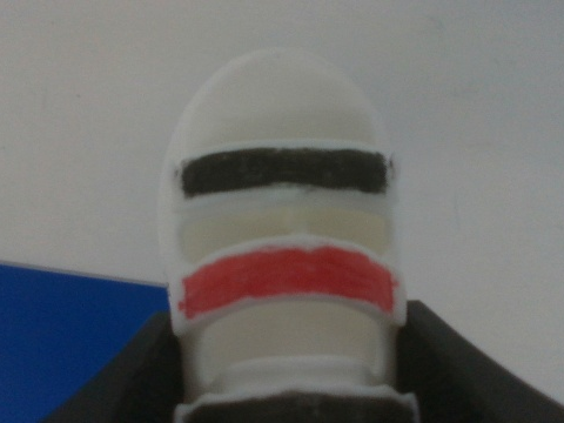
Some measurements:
Operator: Of the mat seen at (32, 342) and the shoe seen at (283, 223), which lies nearer to the camera?
Robot: The shoe.
Operator: Depth estimate for point (335, 354), please. No need to be exact.
Robot: 10 cm.
Operator: Please verify whether the lens is less than 52 cm from point (64, 350).
Robot: Yes.
